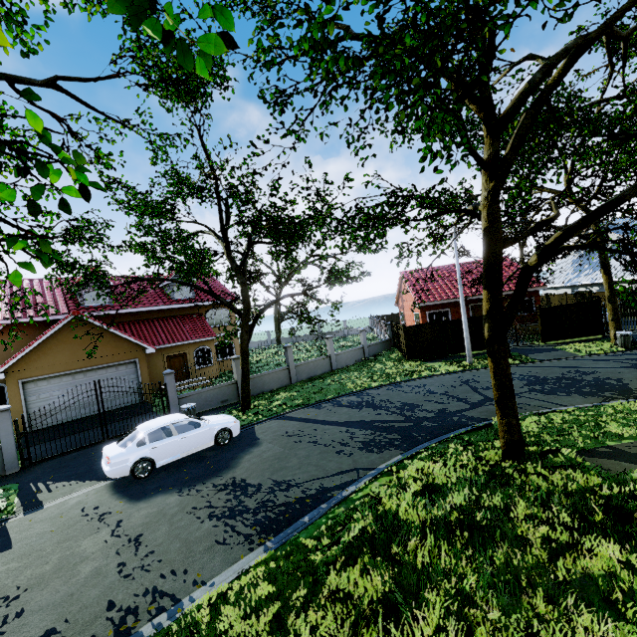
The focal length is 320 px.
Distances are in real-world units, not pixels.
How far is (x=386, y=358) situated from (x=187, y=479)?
55.5 feet

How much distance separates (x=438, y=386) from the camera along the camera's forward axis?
51.4ft

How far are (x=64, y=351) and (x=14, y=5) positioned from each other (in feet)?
48.5

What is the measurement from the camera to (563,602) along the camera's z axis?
4078 mm

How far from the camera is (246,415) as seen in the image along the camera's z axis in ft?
50.1

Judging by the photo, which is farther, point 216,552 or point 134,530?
point 134,530

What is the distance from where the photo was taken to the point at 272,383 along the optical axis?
19703 mm

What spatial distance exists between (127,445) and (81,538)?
10.5ft

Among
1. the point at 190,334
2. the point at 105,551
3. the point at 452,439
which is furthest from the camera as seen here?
the point at 190,334

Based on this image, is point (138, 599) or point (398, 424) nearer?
point (138, 599)

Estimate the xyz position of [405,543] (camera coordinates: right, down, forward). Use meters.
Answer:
(1.63, 4.21, 5.95)

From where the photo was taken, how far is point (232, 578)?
5.74 meters

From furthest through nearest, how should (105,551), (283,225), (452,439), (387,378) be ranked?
(387,378)
(283,225)
(452,439)
(105,551)

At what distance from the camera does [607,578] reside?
432 centimetres

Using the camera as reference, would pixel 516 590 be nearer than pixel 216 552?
Yes

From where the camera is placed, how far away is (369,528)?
6.20 meters

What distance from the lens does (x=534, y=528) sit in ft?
18.2

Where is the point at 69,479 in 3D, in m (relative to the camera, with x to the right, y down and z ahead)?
(-8.43, 5.44, 10.77)

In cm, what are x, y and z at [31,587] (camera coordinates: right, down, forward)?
(-556, 521, 617)

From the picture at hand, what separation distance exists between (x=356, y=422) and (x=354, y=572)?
23.5 feet

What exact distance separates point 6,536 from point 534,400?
55.0 ft

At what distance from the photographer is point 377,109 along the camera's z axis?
594 cm

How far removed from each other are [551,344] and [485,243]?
723 inches
